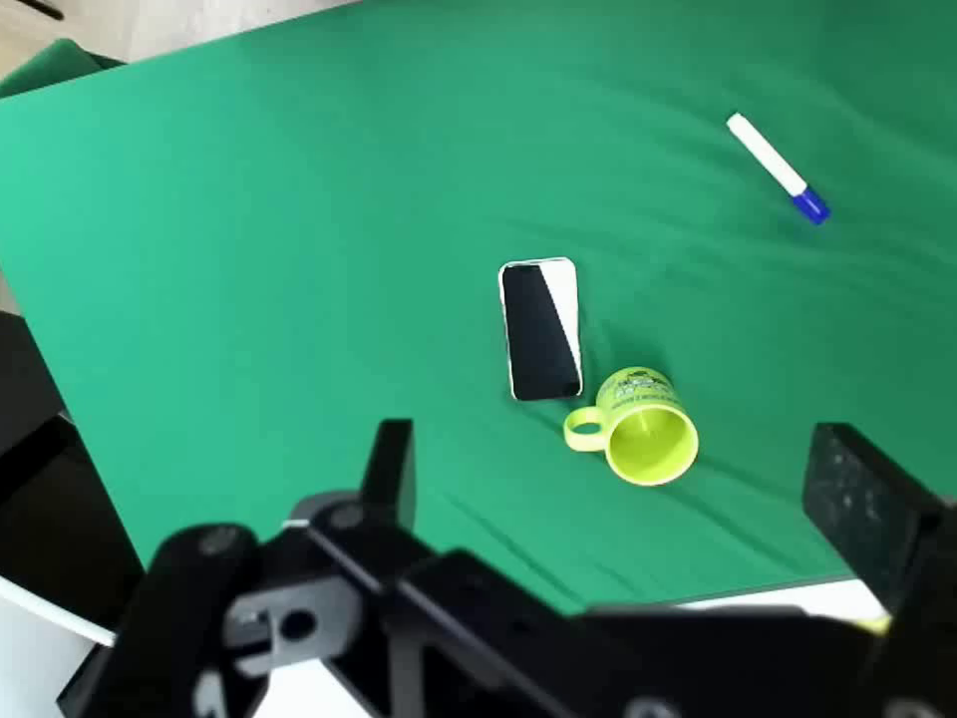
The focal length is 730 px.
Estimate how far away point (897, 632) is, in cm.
8.3
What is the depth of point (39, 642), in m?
1.38
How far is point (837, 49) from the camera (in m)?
0.64
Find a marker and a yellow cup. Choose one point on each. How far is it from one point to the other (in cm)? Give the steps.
Marker: at (808, 202), depth ≈ 67.8 cm
Yellow cup: at (645, 435), depth ≈ 74.3 cm
Difference in the image plane ≈ 26.0 cm
Depth difference = 74.3 − 67.8 = 6.5 cm
Straight-line distance = √(difference in the image plane² + depth difference²) = √(26.0² + 6.5²) = 26.8 cm
